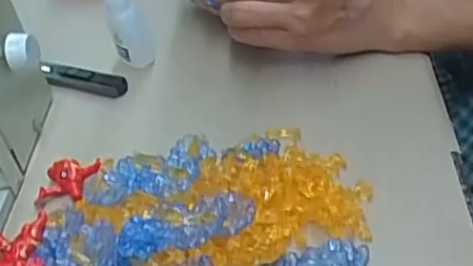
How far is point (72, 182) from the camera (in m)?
0.43
